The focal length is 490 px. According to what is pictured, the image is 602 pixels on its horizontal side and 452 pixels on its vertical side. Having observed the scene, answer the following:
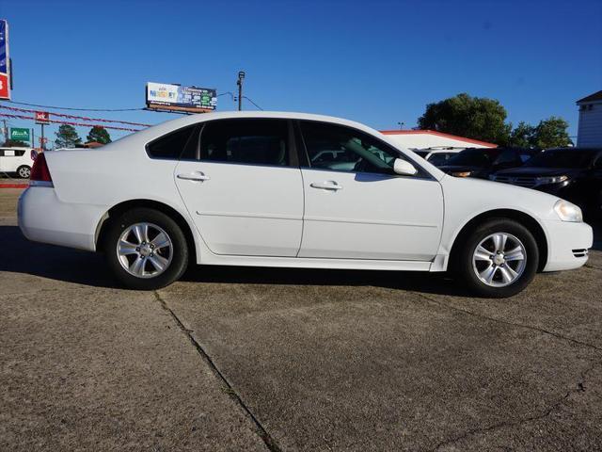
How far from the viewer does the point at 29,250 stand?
5.81m

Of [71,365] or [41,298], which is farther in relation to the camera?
[41,298]

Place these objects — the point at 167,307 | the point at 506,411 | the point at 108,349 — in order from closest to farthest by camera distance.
the point at 506,411 < the point at 108,349 < the point at 167,307

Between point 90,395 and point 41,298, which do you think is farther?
point 41,298

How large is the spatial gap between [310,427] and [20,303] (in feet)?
8.97

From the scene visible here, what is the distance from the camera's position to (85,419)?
2.25 m

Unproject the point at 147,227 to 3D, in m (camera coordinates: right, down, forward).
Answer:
(-1.29, 0.01, 4.12)

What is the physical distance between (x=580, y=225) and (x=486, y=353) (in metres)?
2.04

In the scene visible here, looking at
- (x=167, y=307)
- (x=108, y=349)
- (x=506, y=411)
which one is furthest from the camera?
(x=167, y=307)

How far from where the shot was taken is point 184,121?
4.27 m

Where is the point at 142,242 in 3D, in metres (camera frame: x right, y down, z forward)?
(-1.33, 0.14, 4.14)

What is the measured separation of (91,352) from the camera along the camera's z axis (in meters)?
2.96

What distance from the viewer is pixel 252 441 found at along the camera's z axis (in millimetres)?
2127

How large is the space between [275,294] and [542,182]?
7301 millimetres

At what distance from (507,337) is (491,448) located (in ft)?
4.81

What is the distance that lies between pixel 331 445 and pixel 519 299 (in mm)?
2925

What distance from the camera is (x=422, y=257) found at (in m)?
4.26

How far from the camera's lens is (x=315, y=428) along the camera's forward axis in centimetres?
224

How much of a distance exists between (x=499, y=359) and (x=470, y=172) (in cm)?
938

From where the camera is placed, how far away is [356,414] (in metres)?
2.37

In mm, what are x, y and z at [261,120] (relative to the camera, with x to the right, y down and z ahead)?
(-350, -926, 4309)

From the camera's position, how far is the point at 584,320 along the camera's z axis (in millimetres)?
3863
